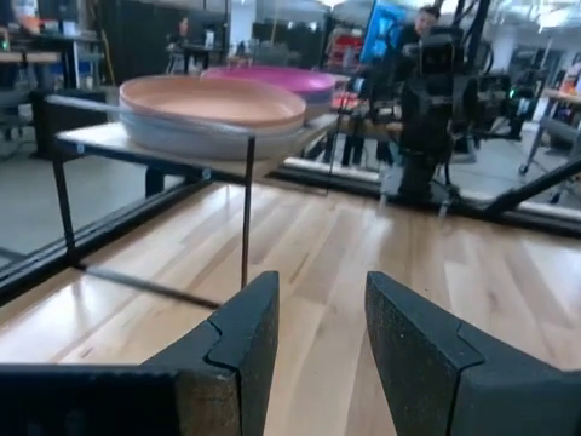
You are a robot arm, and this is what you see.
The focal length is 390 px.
1. In this picture, how far from the camera is the surface at column 406, row 372?
[1] 2.4 cm
[2] 7.8 cm
[3] 4.3 cm
2
2. What's the camera's distance to the surface at column 223, row 294?
[1] 10.1 cm
[2] 41.3 cm
[3] 20.4 cm
[4] 5.0 cm
2
3. From the camera's point of view, which is nearer: the surface at column 47, row 286 or the surface at column 187, row 195?
[1] the surface at column 47, row 286
[2] the surface at column 187, row 195
1
4. I'm checking: the surface at column 277, row 126 further than 81 cm from the camera?
[1] Yes
[2] No
2
5. How far away does the surface at column 391, row 112 sit from the point where this was shot?
[1] 6.7 cm
[2] 56.7 cm
[3] 27.8 cm
[4] 13.6 cm
2
